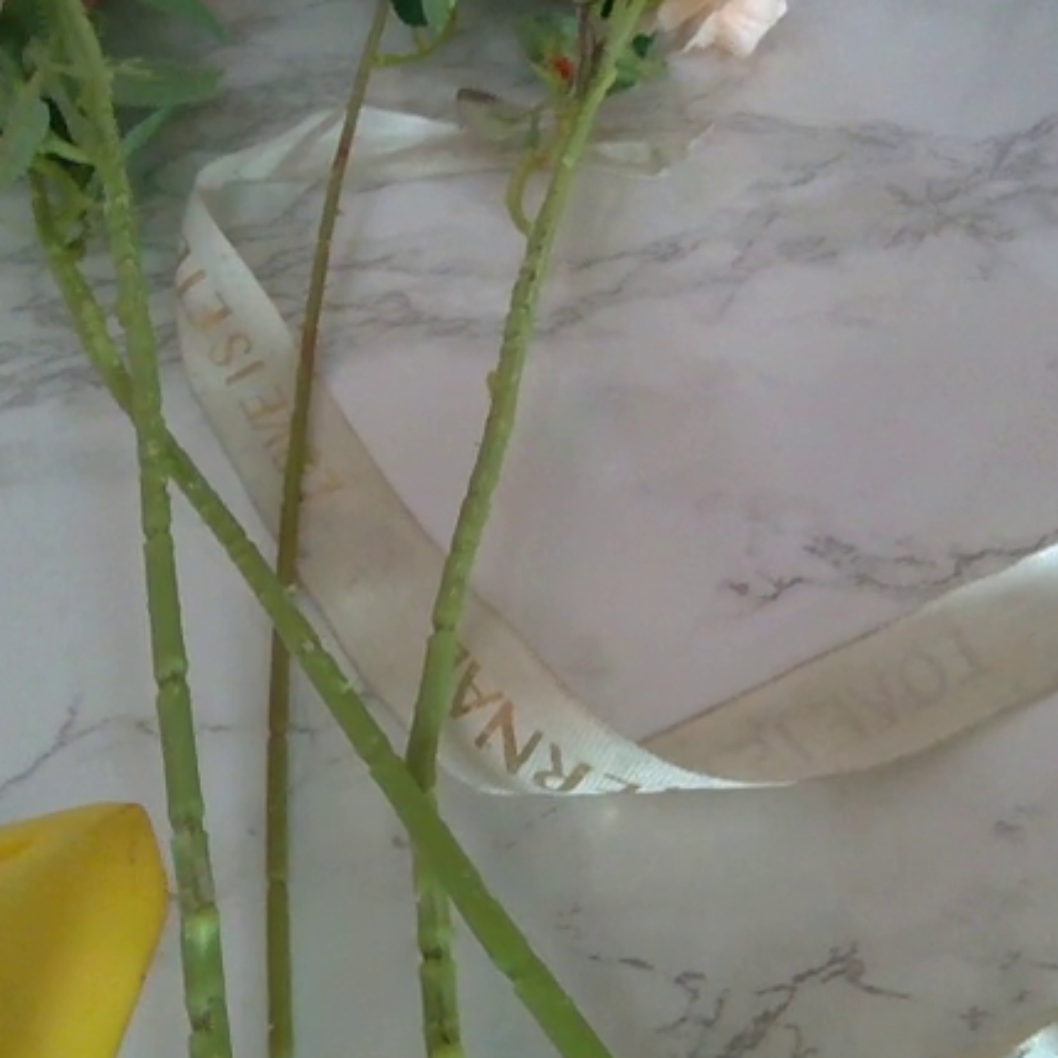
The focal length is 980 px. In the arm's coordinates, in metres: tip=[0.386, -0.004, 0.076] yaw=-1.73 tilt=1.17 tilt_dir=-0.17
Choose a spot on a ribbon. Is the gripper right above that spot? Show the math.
Ribbon: pixel (834, 713)
Spot straight below the gripper: (628, 1026)
Gap right in the image ≈ 0.035 m
Gap up in the image ≈ 0.050 m
Image right, in the arm's axes = (cos(yaw), sin(yaw)) = (cos(-1.73), sin(-1.73)) = (-0.159, -0.987)
Image up, in the arm's axes = (-sin(yaw), cos(yaw)) = (0.987, -0.159)
Move = gap right × image right + gap up × image up = 0.035 × (-0.159, -0.987) + 0.050 × (0.987, -0.159) = (0.044, -0.042) m
Target = tip + move = (0.386, -0.004) + (0.044, -0.042) = (0.430, -0.046) m
Distance to move = √(0.044² + (-0.042)²) = 0.061 m
Lined up (within 0.02 m)? 0.061 ≥ 0.02, so no
